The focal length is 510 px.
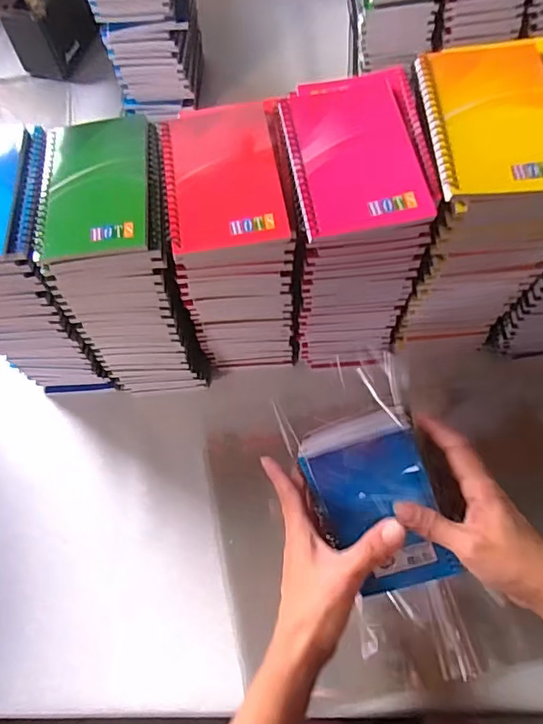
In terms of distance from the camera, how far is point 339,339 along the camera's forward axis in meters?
0.507

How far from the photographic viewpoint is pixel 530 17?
0.651m

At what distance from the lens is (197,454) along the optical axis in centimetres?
51.5

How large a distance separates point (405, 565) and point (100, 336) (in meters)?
0.324

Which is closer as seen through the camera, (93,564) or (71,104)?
(93,564)

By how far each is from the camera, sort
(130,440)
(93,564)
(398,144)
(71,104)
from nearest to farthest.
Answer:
1. (398,144)
2. (93,564)
3. (130,440)
4. (71,104)

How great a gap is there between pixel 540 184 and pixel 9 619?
0.559 m

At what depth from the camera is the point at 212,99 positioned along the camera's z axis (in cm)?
74.8

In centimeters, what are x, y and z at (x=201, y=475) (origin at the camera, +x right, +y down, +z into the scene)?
(-7.1, 11.5, 50.5)

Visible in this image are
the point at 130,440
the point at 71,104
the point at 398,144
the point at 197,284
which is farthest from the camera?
the point at 71,104

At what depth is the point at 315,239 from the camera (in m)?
0.342

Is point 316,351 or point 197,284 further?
point 316,351

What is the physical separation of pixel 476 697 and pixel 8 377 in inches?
21.74

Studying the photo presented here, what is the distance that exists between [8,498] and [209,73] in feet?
2.092

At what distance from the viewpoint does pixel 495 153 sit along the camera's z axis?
1.130ft

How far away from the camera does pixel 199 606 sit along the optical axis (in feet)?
1.490

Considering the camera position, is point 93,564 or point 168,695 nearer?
point 168,695

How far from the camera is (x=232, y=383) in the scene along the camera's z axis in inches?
21.47

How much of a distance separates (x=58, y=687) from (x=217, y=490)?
22.4 cm

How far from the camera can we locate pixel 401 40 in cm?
66.9

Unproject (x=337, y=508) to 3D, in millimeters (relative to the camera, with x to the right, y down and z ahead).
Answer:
(54, 123, 421)

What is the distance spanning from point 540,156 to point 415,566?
0.991 ft

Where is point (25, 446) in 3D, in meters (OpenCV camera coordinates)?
(-0.263, 0.091, 0.527)
